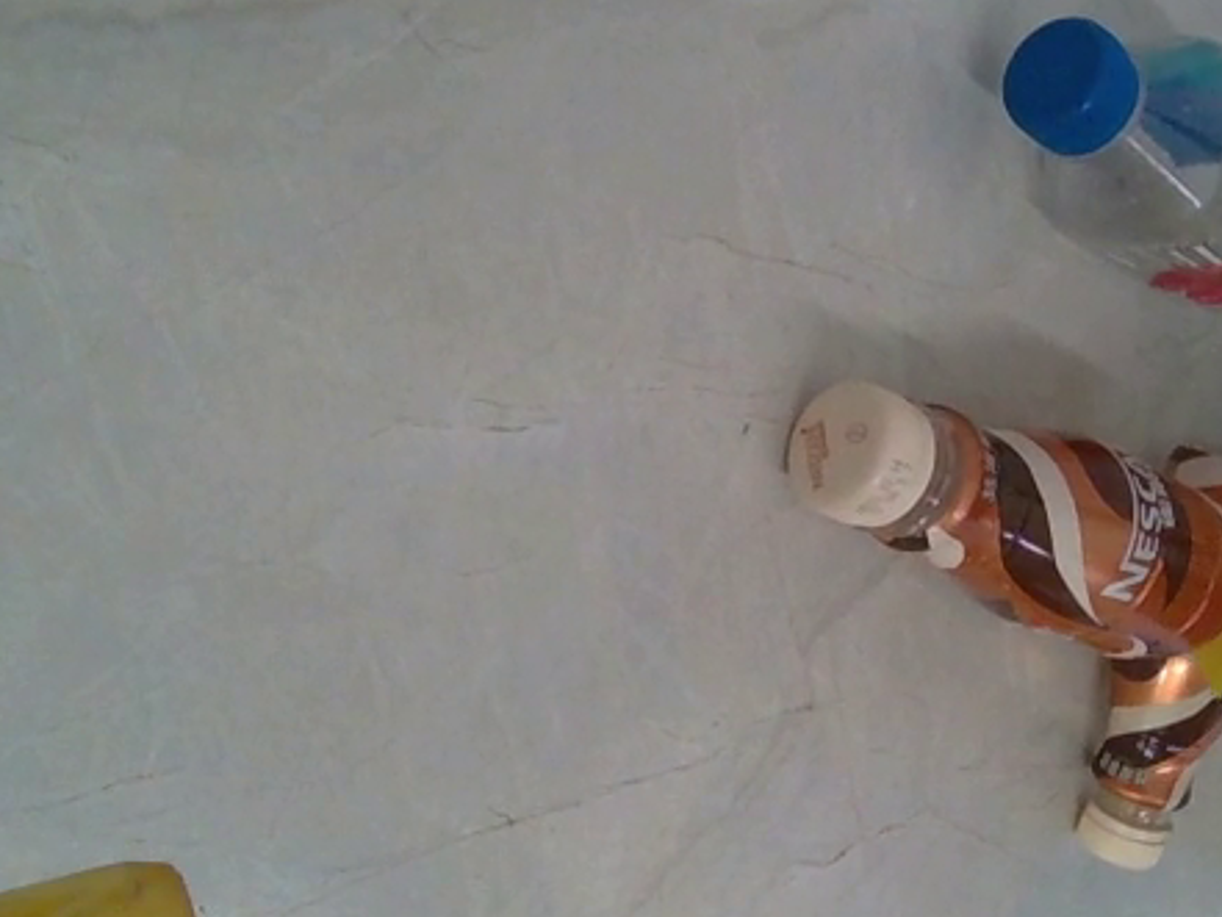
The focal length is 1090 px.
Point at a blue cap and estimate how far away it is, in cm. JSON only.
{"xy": [1068, 76], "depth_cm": 27.1}
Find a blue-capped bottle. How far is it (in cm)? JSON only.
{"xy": [1173, 173], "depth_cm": 29.3}
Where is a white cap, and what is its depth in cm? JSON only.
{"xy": [860, 444], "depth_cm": 24.5}
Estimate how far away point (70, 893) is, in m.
0.083
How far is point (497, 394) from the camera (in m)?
0.200
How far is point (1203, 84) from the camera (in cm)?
29.2
